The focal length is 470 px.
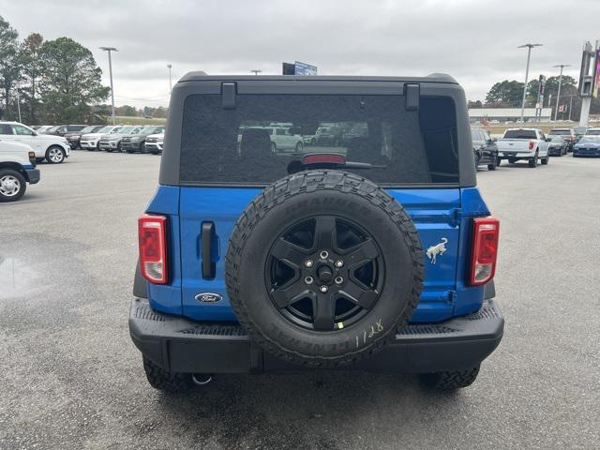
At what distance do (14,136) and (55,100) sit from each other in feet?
153

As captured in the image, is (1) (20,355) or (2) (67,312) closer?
(1) (20,355)

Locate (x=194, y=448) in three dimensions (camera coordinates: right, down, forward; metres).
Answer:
(-0.57, 1.21, 2.55)

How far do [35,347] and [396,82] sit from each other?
3364 mm

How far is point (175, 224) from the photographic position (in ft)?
8.13

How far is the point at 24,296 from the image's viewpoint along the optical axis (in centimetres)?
489

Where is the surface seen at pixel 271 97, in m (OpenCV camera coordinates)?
(-0.15, -0.69, 2.54)

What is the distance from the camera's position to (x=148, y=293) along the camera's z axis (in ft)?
8.80

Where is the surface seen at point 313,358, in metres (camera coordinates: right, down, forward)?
(0.06, 0.63, 2.21)

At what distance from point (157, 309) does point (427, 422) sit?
1717 mm

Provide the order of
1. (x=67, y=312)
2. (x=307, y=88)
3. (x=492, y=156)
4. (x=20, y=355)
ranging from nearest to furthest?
(x=307, y=88), (x=20, y=355), (x=67, y=312), (x=492, y=156)

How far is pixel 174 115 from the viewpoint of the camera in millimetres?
2492

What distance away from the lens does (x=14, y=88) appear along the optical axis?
6706cm

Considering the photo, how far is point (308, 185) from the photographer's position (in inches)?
84.0

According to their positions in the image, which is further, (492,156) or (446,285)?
(492,156)

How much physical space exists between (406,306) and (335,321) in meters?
0.34

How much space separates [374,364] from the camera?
97.6 inches

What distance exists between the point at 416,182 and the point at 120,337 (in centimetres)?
279

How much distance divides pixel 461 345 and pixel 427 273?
417 mm

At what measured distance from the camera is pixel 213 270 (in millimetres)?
2494

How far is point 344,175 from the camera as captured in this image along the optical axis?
7.18 feet

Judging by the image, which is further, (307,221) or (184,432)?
(184,432)

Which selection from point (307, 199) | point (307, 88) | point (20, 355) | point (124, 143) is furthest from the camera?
point (124, 143)
